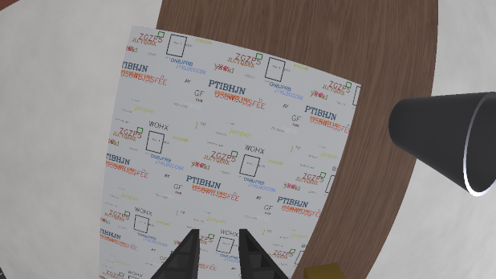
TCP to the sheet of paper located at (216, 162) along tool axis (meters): 0.096
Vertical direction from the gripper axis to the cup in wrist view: up
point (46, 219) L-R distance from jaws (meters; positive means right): -0.199
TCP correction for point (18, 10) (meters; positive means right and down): -0.221, -0.176
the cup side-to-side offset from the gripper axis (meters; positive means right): 0.153
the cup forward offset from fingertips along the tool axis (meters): 0.005
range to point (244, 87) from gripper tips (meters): 0.126
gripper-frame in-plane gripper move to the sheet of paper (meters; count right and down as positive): -0.002, -0.015
